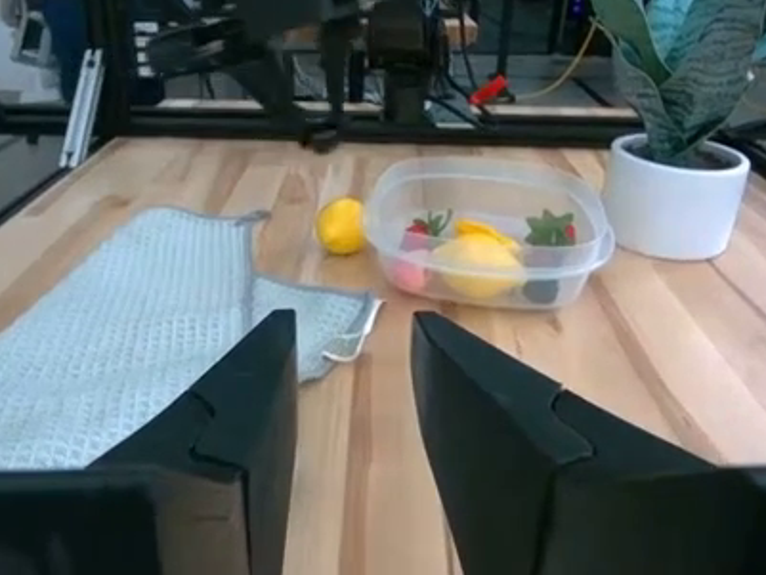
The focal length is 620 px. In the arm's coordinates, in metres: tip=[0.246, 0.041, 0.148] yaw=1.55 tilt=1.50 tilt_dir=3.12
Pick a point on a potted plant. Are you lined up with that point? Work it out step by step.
Potted plant: pixel (680, 100)
Going straight down, the gripper lands: below the image
Offset right in the image ≈ 0.254 m
Offset up in the image ≈ 0.347 m
Image right, in the arm's axes = (cos(yaw), sin(yaw)) = (cos(1.55), sin(1.55)) = (0.021, 1.000)
Image up, in the arm's axes = (-sin(yaw), cos(yaw)) = (-1.000, 0.021)
Move = offset right × image right + offset up × image up = 0.254 × (0.021, 1.000) + 0.347 × (-1.000, 0.021) = (-0.342, 0.261) m
Target = tip + move = (0.246, 0.041) + (-0.342, 0.261) = (-0.096, 0.302) m
Length of the move = √((-0.342)² + 0.261²) = 0.430 m
Lined up (within 0.02 m)? 0.430 ≥ 0.02, so no
